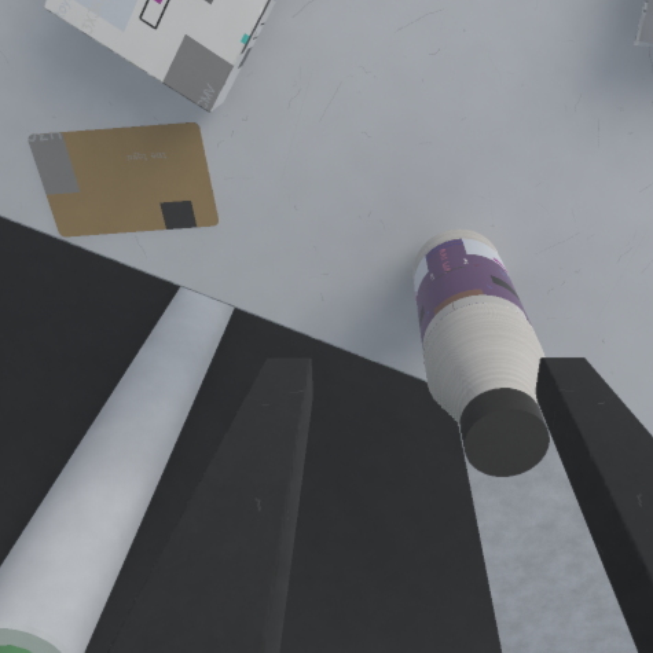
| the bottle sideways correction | right: 0.03m |
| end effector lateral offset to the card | left: 0.13m |
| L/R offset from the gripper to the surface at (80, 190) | left: 0.16m |
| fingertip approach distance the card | 0.24m |
